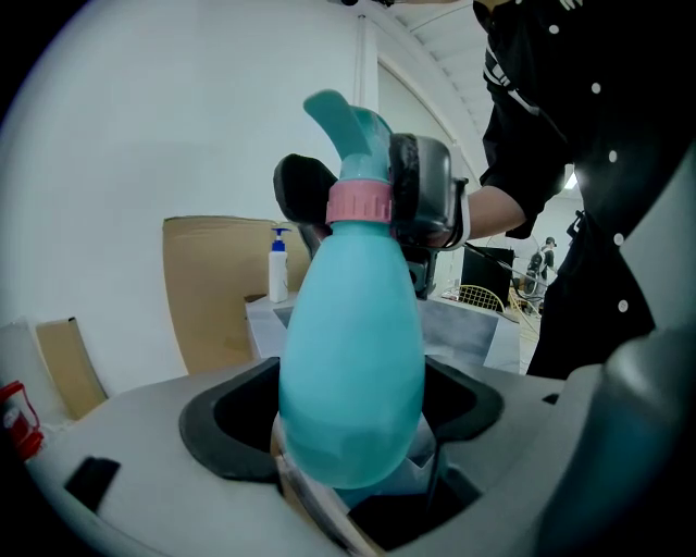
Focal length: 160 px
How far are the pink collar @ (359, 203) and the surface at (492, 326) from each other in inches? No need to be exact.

approx 18 inches

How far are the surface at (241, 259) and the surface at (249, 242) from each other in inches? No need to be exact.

approx 2 inches

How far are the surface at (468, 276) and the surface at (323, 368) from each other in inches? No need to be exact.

approx 57 inches

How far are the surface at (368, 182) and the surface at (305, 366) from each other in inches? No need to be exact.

approx 4 inches

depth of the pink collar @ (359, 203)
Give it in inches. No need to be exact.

The pink collar @ (359, 203) sits about 3 inches away.

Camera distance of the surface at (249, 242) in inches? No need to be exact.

The surface at (249, 242) sits about 15 inches away.

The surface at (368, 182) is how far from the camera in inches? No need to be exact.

About 3 inches from the camera.

